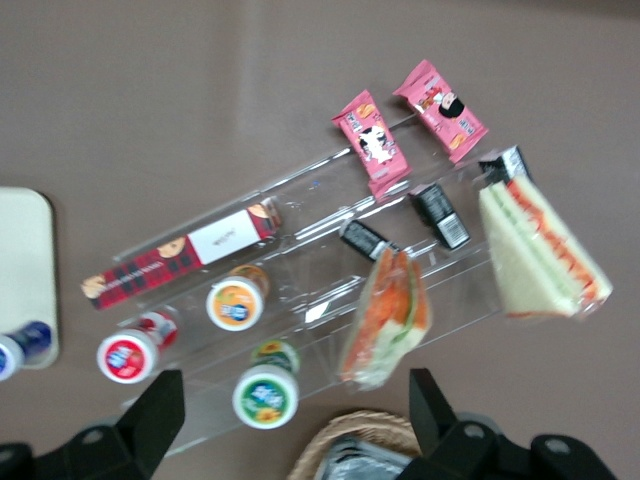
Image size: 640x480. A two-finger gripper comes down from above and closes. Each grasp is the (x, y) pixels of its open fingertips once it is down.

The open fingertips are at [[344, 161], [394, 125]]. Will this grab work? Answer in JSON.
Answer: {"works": true}

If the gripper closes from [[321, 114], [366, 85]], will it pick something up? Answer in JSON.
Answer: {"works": false, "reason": "slips"}

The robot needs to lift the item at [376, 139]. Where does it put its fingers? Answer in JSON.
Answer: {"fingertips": [[348, 159], [393, 132]]}

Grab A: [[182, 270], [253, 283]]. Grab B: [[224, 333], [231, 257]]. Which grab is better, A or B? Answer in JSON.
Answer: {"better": "B", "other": "finger_hits_object"}

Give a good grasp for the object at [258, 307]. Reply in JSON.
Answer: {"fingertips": [[210, 274], [268, 318]]}

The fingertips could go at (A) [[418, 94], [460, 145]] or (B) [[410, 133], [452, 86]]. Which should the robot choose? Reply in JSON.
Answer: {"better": "B", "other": "too_narrow"}

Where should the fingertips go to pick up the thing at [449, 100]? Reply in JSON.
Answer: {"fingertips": [[411, 133], [463, 99]]}

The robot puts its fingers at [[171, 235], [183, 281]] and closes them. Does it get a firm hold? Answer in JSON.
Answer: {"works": true}

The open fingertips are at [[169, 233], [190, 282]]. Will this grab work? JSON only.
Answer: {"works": true}

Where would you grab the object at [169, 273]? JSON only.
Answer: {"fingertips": [[174, 231], [197, 277]]}

